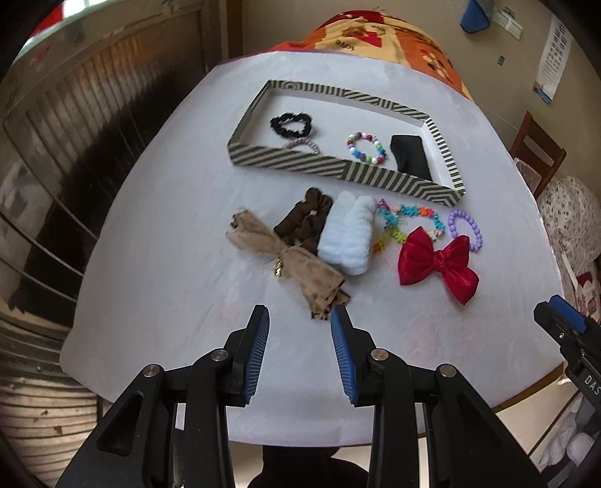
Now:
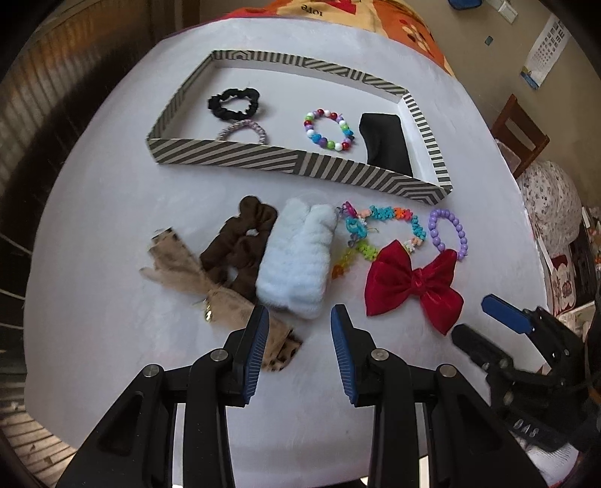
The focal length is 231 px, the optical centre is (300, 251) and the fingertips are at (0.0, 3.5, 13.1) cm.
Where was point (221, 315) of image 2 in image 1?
[290, 268]
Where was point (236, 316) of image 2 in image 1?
[303, 267]
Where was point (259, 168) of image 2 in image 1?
[316, 173]
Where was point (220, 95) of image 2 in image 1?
[279, 117]
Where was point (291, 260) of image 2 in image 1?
[344, 229]
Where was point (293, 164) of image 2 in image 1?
[342, 170]
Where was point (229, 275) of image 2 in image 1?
[295, 244]
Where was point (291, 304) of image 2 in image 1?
[345, 259]
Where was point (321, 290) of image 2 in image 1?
[367, 250]
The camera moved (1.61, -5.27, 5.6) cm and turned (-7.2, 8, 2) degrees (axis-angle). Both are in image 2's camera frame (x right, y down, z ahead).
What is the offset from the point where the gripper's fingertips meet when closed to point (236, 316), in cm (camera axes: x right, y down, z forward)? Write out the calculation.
Match in image 1: (303, 267)
Lens distortion: small
Corrected for the turn = (303, 267) rotated by (7.2, -8, -2) degrees = (271, 238)
Shift in y = 238 − 316 = -78 px
Pixels from centre = 238 − 251 = -13 px
Depth = (focal length × move down − pixels from centre × move ahead) ÷ shift = (231 × (-5.27) − (-13) × 5.6) ÷ (-78) = (-1217.37 − (-72.8)) ÷ (-78) = -1144.57 ÷ (-78) = 14.7 cm
Right of the camera ≈ -4.3 cm
Down from the camera ≈ 4.3 cm
From the fingertips = (right, down, depth) − fingertips = (-4.3, 4.3, 14.7) − (0.0, 3.5, 13.1) = (-4.3, 0.8, 1.6) cm
Between the fingers? maybe
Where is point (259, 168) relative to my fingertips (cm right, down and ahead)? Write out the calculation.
Match in image 1: (316, 173)
Lens distortion: small
Corrected for the turn = (316, 173) rotated by (7.2, -8, -2) degrees = (280, 139)
Shift in y = 139 − 168 = -29 px
Pixels from centre = 139 − 251 = -112 px
Depth = (focal length × move down − pixels from centre × move ahead) ÷ shift = (231 × (-5.27) − (-112) × 5.6) ÷ (-29) = (-1217.37 − (-627.2)) ÷ (-29) = -590.17 ÷ (-29) = 20.4 cm
Right of the camera ≈ -3.8 cm
Down from the camera ≈ -7.8 cm
From the fingertips = (right, down, depth) − fingertips = (-3.8, -7.8, 20.4) − (0.0, 3.5, 13.1) = (-3.8, -11.3, 7.3) cm
Between the fingers? no
